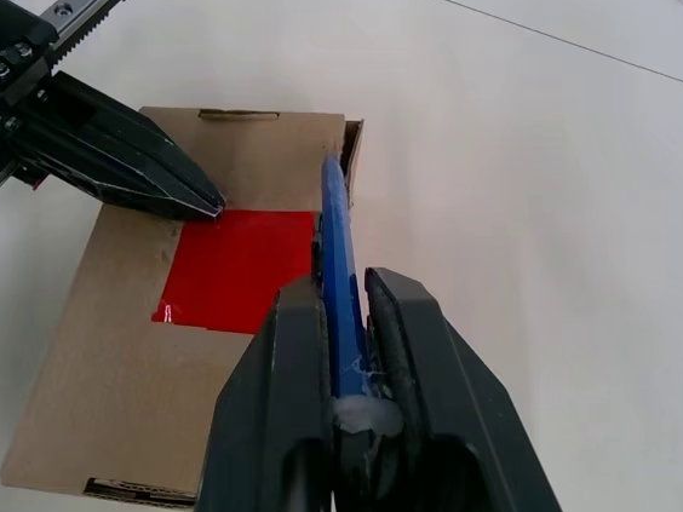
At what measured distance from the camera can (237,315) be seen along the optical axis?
14.8cm

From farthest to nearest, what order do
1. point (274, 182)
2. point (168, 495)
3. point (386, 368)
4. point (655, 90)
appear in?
point (655, 90), point (274, 182), point (168, 495), point (386, 368)

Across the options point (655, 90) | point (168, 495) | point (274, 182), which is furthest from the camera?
point (655, 90)

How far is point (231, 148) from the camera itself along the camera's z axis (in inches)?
7.04

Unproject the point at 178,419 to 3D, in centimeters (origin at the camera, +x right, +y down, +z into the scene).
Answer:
(-4.6, 4.6, 13.3)

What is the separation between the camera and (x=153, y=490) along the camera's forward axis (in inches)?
4.94

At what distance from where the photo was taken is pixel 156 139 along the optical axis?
0.16 meters

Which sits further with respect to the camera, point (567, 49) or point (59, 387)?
point (567, 49)

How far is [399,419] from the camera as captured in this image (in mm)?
63

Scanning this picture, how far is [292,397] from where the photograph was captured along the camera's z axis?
0.198 feet

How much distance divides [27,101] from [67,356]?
8.3cm

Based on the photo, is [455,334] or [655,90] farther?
[655,90]

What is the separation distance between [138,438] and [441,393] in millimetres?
103

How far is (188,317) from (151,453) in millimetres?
40

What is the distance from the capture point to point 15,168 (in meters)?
0.16

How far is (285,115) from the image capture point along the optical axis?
184 millimetres

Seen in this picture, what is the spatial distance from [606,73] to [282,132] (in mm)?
218

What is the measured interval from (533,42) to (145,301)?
0.910 feet

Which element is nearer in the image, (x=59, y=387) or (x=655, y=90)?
(x=59, y=387)

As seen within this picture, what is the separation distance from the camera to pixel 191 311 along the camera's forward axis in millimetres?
149

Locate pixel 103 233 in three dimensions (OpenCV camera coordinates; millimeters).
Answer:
(-83, -8, 164)

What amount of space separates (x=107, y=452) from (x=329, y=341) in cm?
9.4

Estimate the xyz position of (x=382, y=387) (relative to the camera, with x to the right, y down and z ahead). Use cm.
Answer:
(0.5, 1.8, 6.8)
